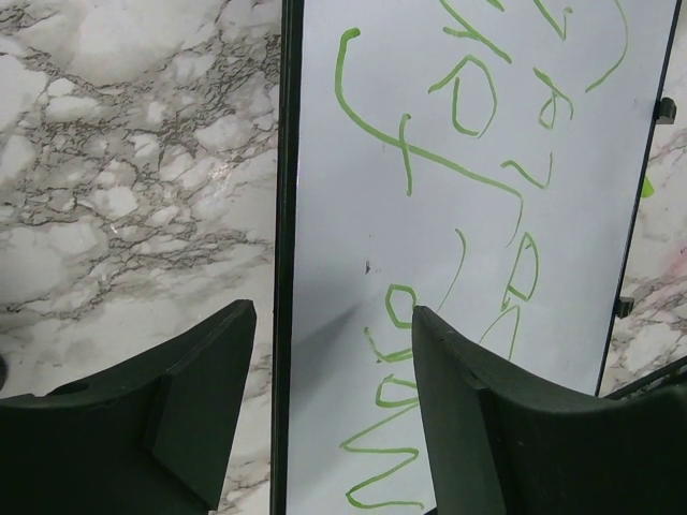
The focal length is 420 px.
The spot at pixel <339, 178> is 16.1 centimeters above the table.
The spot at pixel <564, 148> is 8.3 centimeters above the table.
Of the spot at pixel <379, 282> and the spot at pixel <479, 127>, the spot at pixel <479, 127> is lower.
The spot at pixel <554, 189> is 8.7 centimeters above the table.
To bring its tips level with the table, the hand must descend 18.2 centimeters.
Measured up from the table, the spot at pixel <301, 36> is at 16.9 centimeters.
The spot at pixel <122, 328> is 0.0 centimeters above the table.
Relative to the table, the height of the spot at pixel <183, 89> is 0.0 centimeters.
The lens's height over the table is 32.1 centimeters.
